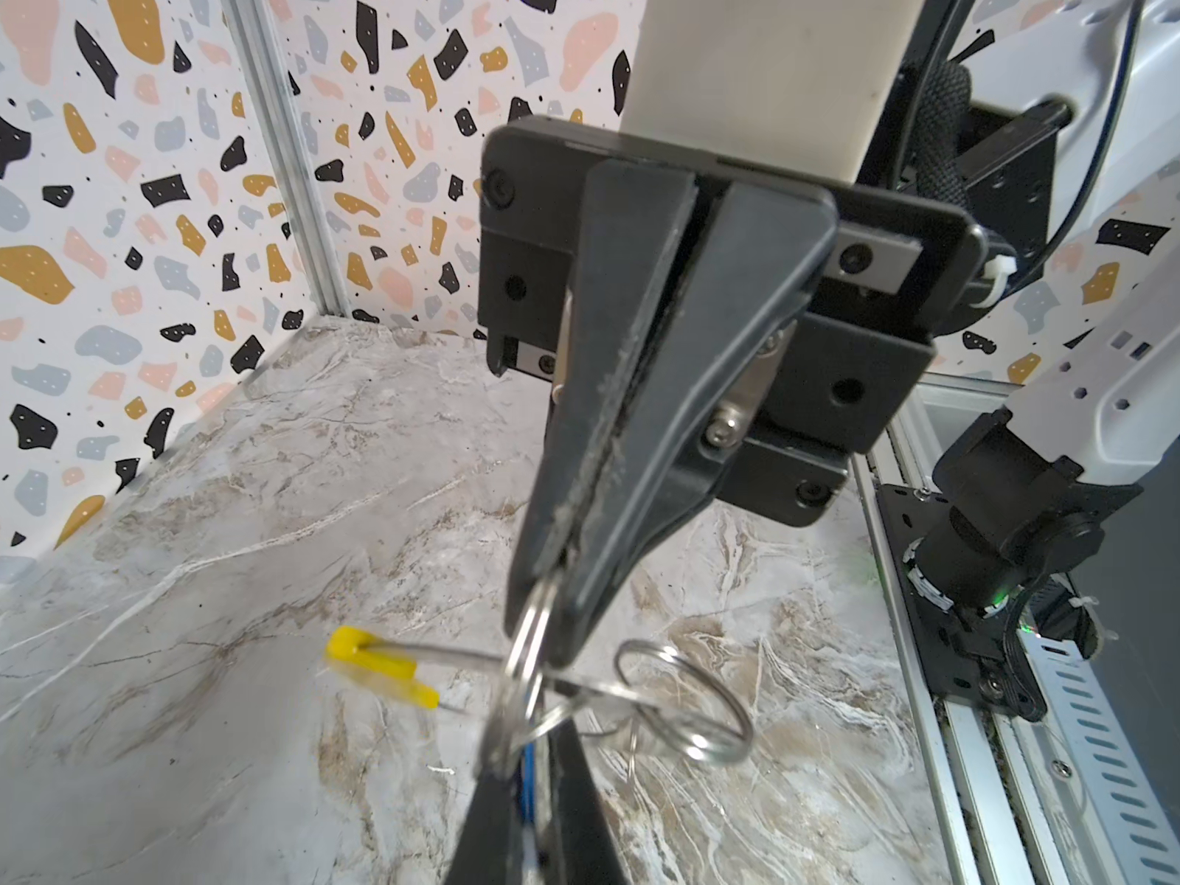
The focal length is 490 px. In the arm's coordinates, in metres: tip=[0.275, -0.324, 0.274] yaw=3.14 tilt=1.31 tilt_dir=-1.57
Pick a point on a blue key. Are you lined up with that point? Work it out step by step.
Blue key: at (525, 790)
Where the gripper would land, going straight down: (521, 754)
Offset right in the image ≈ 0.001 m
Offset up in the image ≈ -0.010 m
Image right, in the arm's axes = (cos(yaw), sin(yaw)) = (cos(3.14), sin(3.14)) = (-1.000, 0.002)
Image up, in the arm's axes = (-sin(yaw), cos(yaw)) = (-0.002, -1.000)
Move = offset right × image right + offset up × image up = 0.001 × (-1.000, 0.002) + (-0.010) × (-0.002, -1.000) = (-0.001, 0.010) m
Target = tip + move = (0.275, -0.324) + (-0.001, 0.010) = (0.274, -0.314) m
Distance to move = √((-0.001)² + 0.010²) = 0.010 m
Lined up (within 0.02 m)? 0.010 < 0.02, so yes
